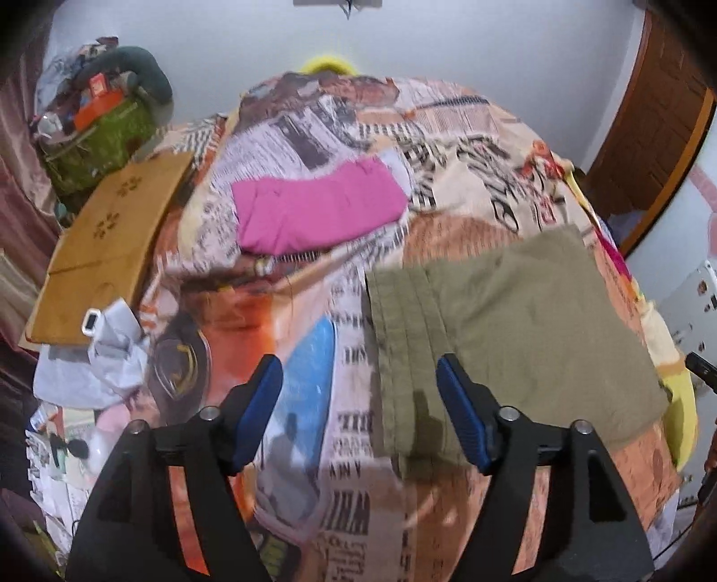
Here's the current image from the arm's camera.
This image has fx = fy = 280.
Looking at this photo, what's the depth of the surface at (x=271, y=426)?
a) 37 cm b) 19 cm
b

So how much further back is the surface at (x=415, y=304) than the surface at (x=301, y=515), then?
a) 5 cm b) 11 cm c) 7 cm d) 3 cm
c

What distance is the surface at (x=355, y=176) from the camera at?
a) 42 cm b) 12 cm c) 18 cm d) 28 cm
a

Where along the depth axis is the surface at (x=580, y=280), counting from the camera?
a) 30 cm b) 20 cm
a

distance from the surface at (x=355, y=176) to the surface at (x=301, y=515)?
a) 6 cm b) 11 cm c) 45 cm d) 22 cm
c

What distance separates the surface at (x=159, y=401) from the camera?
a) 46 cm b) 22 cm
b

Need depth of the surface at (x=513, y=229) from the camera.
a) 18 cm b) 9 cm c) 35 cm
c

